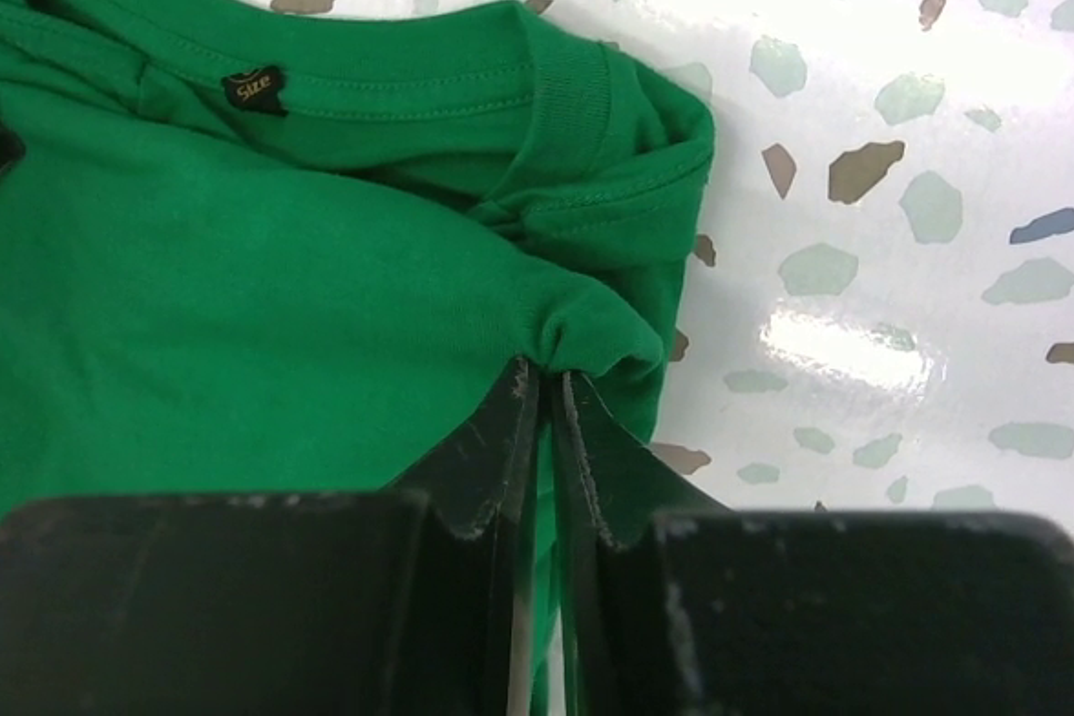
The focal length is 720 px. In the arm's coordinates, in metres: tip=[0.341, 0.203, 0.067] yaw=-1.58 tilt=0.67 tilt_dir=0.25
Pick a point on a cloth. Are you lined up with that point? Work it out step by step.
Cloth: pixel (592, 335)
Where the gripper would land if lowered straight down: (544, 375)
Gap right in the picture ≈ 0.010 m
Gap up in the picture ≈ 0.009 m
Picture right, in the arm's axes = (cos(yaw), sin(yaw)) = (cos(-1.58), sin(-1.58)) = (-0.009, -1.000)
Picture up, in the arm's axes = (-sin(yaw), cos(yaw)) = (1.000, -0.009)
Move = gap right × picture right + gap up × picture up = 0.010 × (-0.009, -1.000) + 0.009 × (1.000, -0.009) = (0.009, -0.010) m
Goal = tip + move = (0.341, 0.203) + (0.009, -0.010) = (0.350, 0.193) m
Distance to move = √(0.009² + (-0.010)²) = 0.013 m
Lined up (within 0.02 m)? 0.013 < 0.02, so yes
